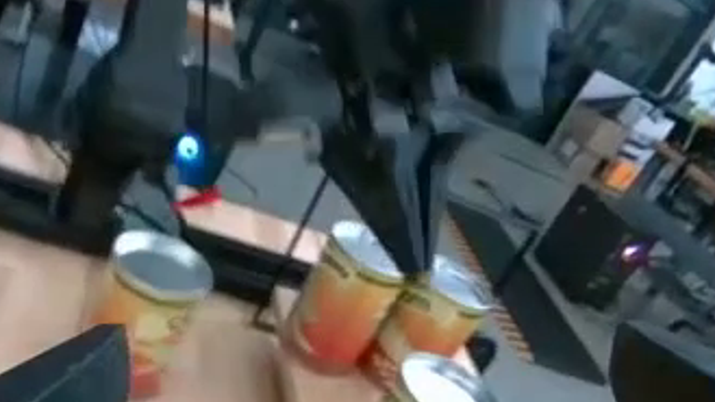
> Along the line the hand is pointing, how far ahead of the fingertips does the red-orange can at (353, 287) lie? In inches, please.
That'd be 14 in.
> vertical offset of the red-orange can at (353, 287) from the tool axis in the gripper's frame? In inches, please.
It's 6 in down.
